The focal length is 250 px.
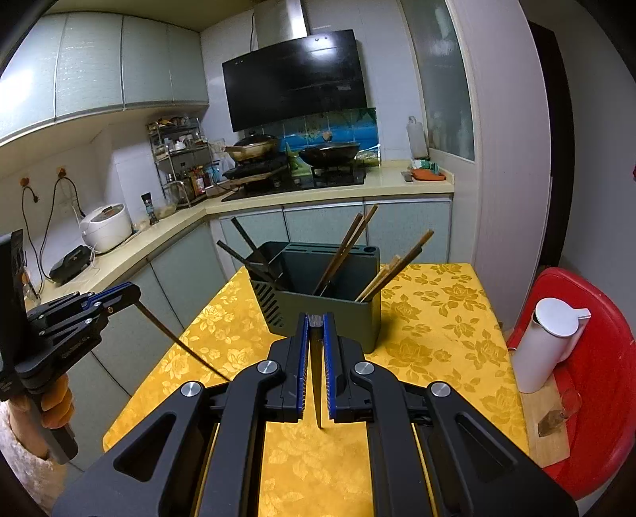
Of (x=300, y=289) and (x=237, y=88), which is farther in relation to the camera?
(x=237, y=88)

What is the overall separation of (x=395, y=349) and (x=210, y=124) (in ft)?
5.952

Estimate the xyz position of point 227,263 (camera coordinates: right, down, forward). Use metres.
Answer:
(-0.499, 0.014, 1.325)

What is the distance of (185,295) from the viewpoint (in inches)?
40.78

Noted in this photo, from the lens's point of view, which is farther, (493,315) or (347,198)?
(347,198)

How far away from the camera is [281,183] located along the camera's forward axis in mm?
1269

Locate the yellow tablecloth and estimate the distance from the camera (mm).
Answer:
(429, 318), 420 mm

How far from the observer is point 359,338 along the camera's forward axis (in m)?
0.370

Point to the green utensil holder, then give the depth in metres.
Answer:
[350,318], 0.353 metres

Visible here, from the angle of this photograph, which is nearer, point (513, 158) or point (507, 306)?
point (513, 158)

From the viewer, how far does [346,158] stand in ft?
3.722

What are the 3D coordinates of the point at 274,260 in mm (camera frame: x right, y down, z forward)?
(-65, -1, 381)

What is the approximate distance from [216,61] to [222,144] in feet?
2.209

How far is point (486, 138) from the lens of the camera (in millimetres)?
526

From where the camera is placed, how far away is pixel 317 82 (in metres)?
1.113

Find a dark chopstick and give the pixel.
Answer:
(317, 382)

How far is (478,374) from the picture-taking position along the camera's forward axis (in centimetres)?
28.6

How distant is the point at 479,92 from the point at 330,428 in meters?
0.867

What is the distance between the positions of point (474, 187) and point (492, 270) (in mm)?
306

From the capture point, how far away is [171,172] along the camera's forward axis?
127.4cm
